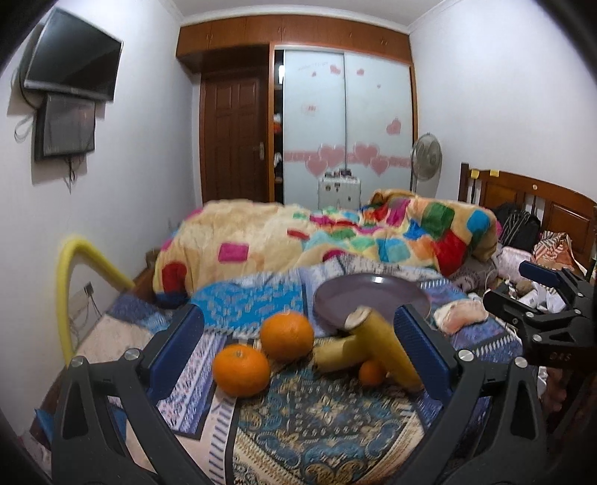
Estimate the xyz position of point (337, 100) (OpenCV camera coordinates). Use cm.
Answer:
(37.1, -136.7, 192.8)

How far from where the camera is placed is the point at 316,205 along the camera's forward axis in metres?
2.24

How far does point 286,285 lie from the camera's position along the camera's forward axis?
0.43 metres

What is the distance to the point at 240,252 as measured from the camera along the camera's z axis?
0.66 m

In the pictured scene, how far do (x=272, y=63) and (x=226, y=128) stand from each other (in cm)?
103.0

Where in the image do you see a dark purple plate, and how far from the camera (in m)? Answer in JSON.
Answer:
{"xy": [369, 297], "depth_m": 0.380}

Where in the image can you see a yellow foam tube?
(64, 274)

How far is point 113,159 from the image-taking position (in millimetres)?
1038

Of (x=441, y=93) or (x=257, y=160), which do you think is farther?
(x=257, y=160)

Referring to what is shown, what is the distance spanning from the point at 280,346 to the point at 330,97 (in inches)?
89.85

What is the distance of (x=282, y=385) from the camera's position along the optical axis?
21.7 cm

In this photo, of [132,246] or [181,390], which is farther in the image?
[132,246]

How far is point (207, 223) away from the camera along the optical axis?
779 millimetres

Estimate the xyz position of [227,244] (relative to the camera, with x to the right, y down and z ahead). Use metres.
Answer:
(-0.227, 0.011, 0.694)

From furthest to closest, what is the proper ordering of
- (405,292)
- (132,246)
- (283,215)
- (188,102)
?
(188,102), (132,246), (283,215), (405,292)

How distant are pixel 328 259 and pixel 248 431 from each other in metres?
0.48

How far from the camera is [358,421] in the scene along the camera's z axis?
0.534ft

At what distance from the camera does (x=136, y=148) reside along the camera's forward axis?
50.86 inches

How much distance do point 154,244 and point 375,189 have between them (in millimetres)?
2145
